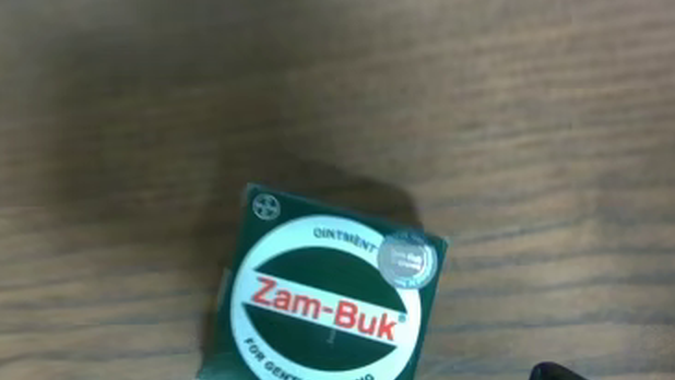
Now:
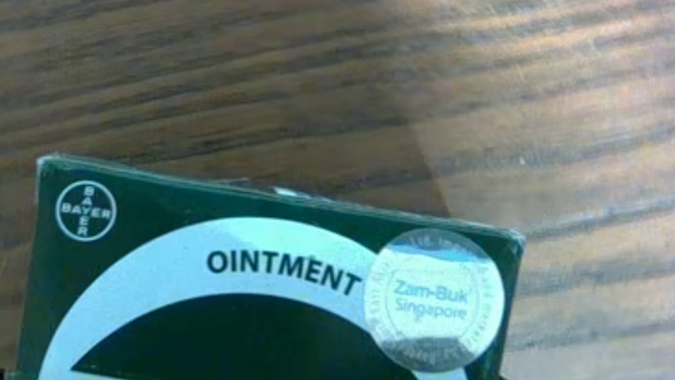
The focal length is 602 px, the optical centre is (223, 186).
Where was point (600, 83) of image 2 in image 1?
[515, 166]
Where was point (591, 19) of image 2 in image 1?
[509, 135]
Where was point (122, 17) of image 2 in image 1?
[282, 129]
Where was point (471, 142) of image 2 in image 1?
[451, 193]
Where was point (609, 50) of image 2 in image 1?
[519, 151]
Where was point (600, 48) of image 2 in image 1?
[514, 150]
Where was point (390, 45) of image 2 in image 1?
[410, 145]
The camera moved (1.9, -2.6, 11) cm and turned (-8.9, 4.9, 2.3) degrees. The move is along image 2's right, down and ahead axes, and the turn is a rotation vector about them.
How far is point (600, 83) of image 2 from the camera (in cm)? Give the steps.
Match in image 1: (515, 166)
Lens distortion: small
Without the rotation = (515, 166) rotated by (8.9, -4.9, -2.3) degrees = (456, 63)
Shift in x = 456 - 600 = -144 px
Pixels from centre = 456 - 223 = 233 px
Depth = (focal length * move right - pixels from centre * move ahead) / shift = (602 * 1.9 - 233 * 11) / (-144) = (1143.8 - 2563) / (-144) = -1419.2 / (-144) = 9.9 cm
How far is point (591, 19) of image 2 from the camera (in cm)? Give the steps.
Match in image 1: (509, 135)
Lens distortion: small
Without the rotation = (509, 135) rotated by (8.9, -4.9, -2.3) degrees = (451, 32)
Shift in x = 451 - 591 = -140 px
Pixels from centre = 451 - 223 = 228 px
Depth = (focal length * move right - pixels from centre * move ahead) / shift = (602 * 1.9 - 228 * 11) / (-140) = (1143.8 - 2508) / (-140) = -1364.2 / (-140) = 9.7 cm
